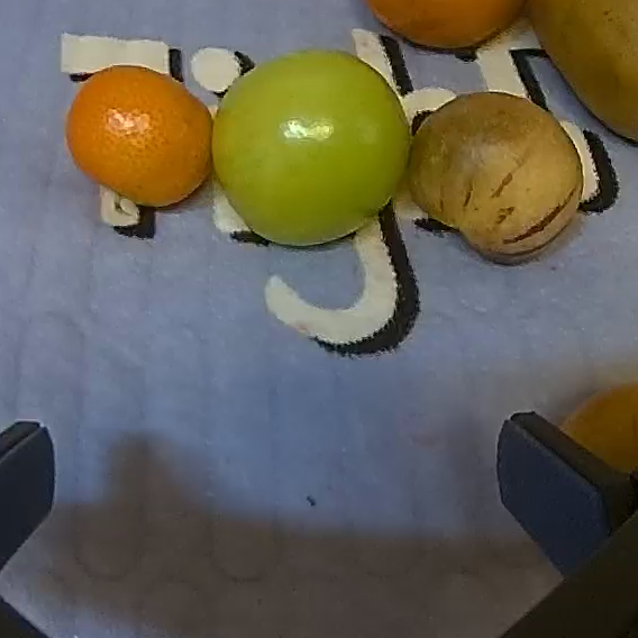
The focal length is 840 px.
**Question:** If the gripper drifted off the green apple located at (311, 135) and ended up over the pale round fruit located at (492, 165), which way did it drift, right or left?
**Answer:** Right

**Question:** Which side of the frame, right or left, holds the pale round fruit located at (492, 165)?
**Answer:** Right

